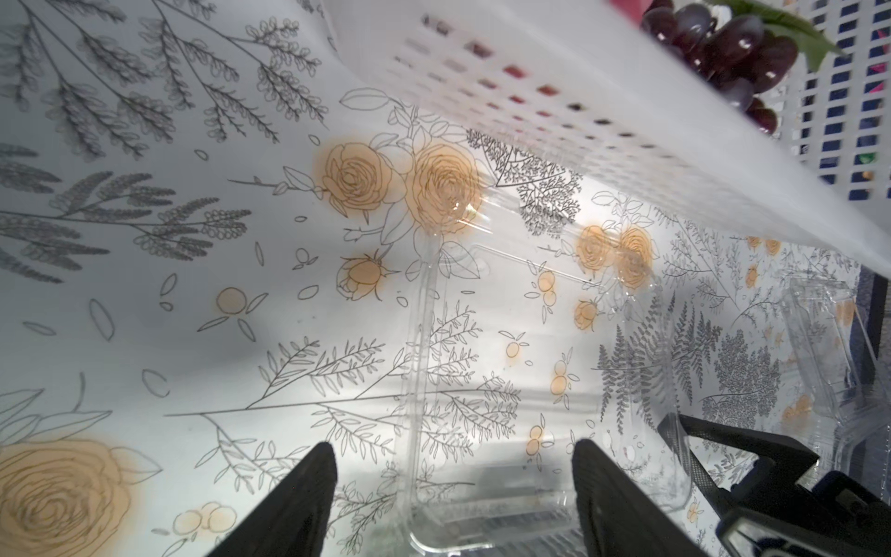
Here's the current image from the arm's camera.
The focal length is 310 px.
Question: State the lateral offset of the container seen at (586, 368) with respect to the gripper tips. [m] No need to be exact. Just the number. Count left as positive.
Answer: -0.09

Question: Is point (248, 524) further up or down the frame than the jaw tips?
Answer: Down.

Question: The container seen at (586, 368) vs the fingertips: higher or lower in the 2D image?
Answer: Higher.

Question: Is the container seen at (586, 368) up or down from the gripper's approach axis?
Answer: down

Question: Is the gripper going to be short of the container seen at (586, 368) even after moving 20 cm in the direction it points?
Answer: No.

